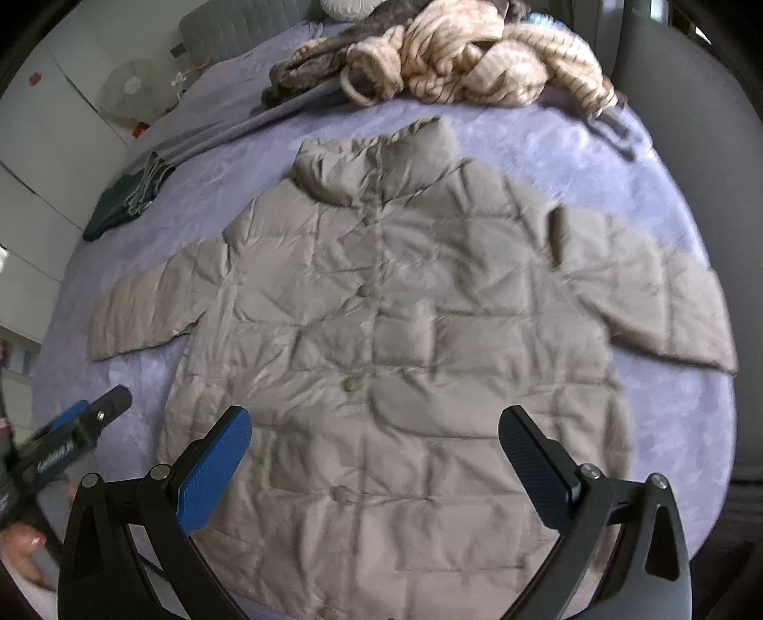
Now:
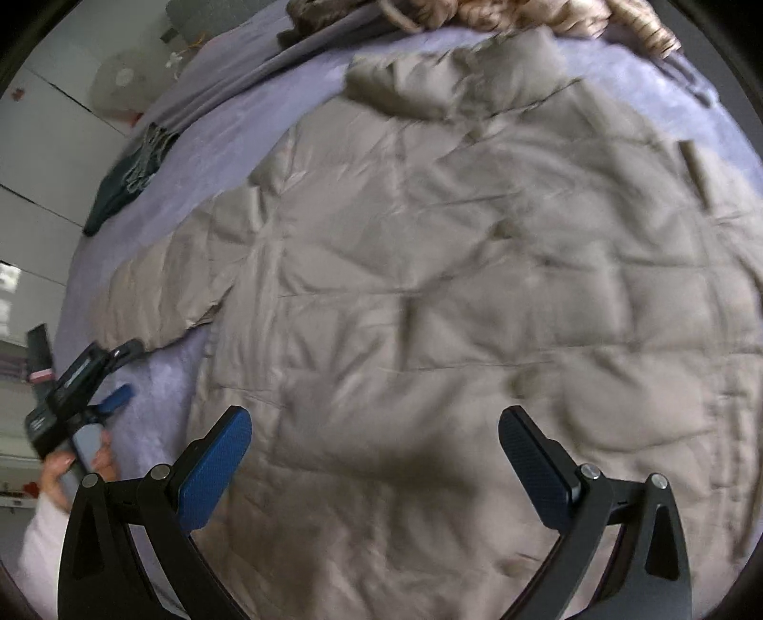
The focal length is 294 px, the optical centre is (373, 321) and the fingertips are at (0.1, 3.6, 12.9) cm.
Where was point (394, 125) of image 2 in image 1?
[317, 208]
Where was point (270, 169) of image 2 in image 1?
[236, 233]
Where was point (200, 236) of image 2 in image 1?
[186, 272]
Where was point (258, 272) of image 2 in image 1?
[222, 305]
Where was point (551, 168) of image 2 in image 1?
[414, 244]
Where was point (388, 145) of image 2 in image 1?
[310, 225]
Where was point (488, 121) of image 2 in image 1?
[381, 207]
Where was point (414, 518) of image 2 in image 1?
[283, 451]
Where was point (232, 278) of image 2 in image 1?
[205, 306]
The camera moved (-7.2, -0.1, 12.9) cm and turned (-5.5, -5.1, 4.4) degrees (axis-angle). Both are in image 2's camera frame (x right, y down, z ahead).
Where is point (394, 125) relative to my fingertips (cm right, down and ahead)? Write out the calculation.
Match in image 1: (317, 208)
Lens distortion: too large to triangulate
Estimated depth ≈ 21.8 cm
Right of the camera ≈ 1.8 cm
Down from the camera ≈ -17.4 cm
Offset = (right, down, depth) − fingertips = (1.8, -17.4, 21.8) − (0.1, 3.6, 12.9) = (1.7, -21.0, 8.9) cm
Would the fingertips close on that exact spot? no
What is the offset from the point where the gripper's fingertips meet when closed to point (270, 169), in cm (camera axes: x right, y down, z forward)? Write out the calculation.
Match in image 1: (236, 233)
Lens distortion: too large to triangulate
Estimated depth ≈ 24.1 cm
Right of the camera ≈ -9.8 cm
Down from the camera ≈ -14.5 cm
Offset = (right, down, depth) − fingertips = (-9.8, -14.5, 24.1) − (0.1, 3.6, 12.9) = (-9.9, -18.1, 11.2) cm
Would the fingertips close on that exact spot? no
